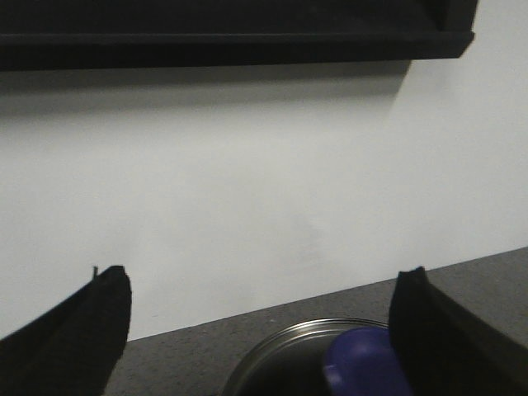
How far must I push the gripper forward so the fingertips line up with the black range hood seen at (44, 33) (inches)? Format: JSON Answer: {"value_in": 7.1}
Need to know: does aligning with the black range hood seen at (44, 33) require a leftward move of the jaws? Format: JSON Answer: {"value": true}
